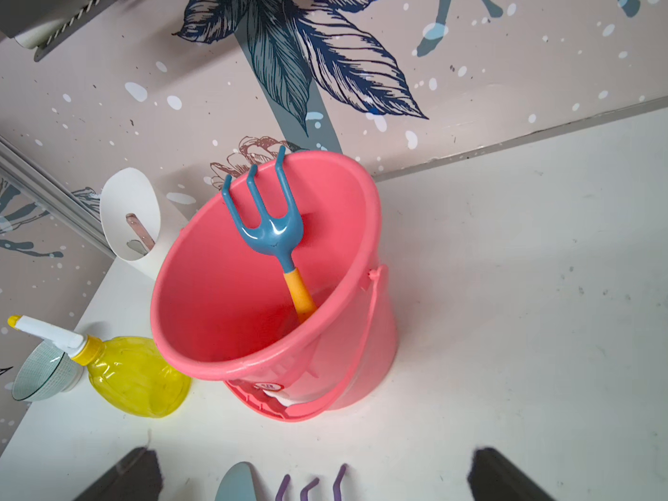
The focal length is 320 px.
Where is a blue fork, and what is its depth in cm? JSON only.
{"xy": [274, 240], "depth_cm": 32.6}
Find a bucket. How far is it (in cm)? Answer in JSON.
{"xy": [309, 372], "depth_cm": 24.3}
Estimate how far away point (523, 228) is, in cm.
36.8
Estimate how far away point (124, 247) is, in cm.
52.6
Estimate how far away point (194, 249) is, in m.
0.319
